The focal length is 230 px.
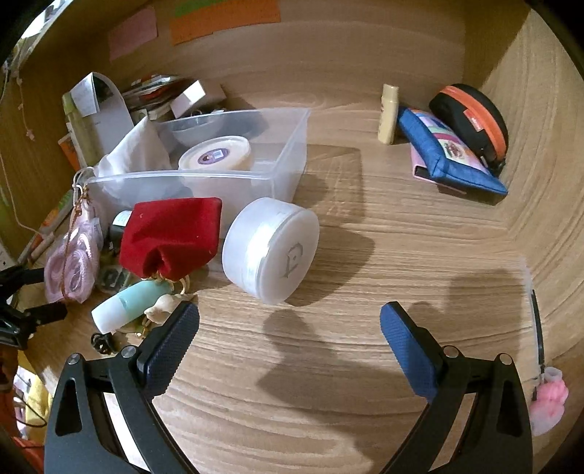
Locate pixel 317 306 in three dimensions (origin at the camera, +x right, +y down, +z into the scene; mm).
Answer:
(20, 45, 152)

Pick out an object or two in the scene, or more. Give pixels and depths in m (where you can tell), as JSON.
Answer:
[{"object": "blue pouch", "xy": [449, 160], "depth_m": 0.186}, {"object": "black-and-orange case", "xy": [471, 113]}, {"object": "red velvet pouch", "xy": [172, 233], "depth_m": 0.142}, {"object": "pink charm", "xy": [548, 405]}, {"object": "lidded round tub", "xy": [215, 153], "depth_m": 0.182}, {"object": "mint tube", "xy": [128, 303], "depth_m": 0.130}]

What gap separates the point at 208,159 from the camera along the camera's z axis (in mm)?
176

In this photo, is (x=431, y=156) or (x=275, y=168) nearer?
(x=275, y=168)

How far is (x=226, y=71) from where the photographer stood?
1.003 ft

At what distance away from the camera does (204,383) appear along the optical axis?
11.7 centimetres

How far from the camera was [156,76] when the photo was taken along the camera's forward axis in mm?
288

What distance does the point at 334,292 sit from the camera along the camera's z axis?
0.521 feet

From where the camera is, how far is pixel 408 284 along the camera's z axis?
6.15 inches

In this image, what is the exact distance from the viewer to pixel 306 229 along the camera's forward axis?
134mm

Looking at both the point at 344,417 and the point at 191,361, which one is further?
the point at 191,361

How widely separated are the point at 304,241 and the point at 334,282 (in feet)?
0.15

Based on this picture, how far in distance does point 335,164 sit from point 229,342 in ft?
0.81

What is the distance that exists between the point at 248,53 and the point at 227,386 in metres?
0.44

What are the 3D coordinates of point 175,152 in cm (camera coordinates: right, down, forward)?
(-19.5, -15.5, 33.1)

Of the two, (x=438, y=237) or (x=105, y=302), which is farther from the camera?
(x=438, y=237)

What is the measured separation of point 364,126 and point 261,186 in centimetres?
31.1

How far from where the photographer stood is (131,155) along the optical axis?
0.18 m
